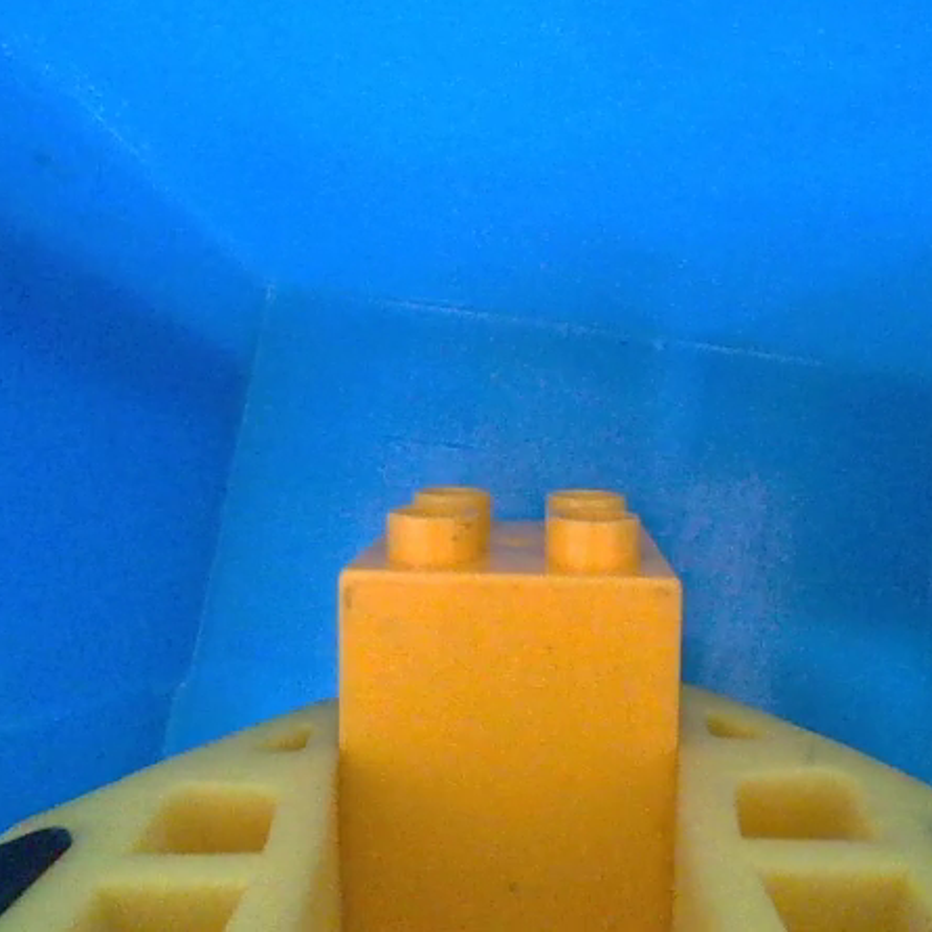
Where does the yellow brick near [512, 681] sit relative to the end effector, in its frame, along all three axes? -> 1 mm right, 20 mm up and 12 mm back in the gripper frame.
